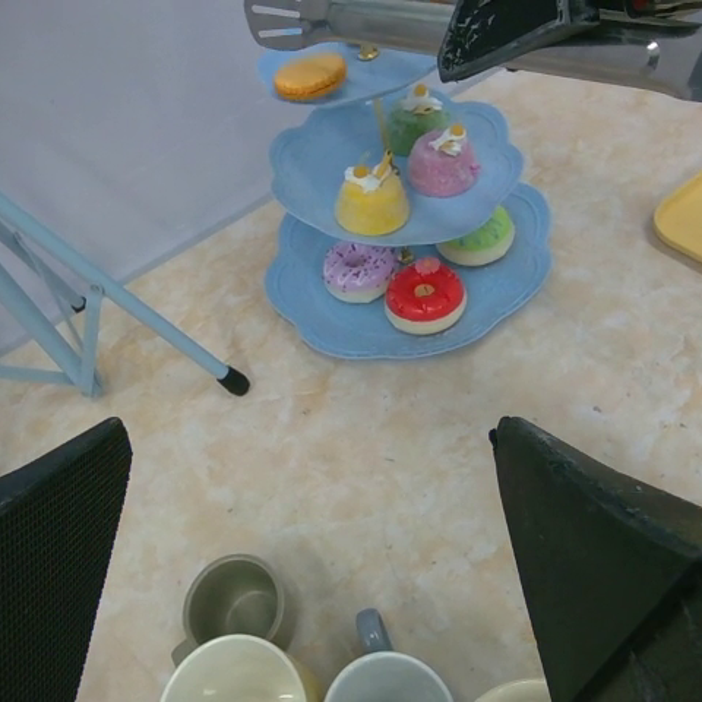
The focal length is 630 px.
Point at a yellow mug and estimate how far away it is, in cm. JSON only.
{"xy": [239, 669], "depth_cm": 33.1}
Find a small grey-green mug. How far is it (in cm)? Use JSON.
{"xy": [239, 603], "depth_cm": 43.3}
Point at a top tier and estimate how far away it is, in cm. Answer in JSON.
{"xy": [385, 73], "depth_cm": 41.2}
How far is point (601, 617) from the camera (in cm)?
9.5
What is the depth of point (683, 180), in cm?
56.9
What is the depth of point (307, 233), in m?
0.629
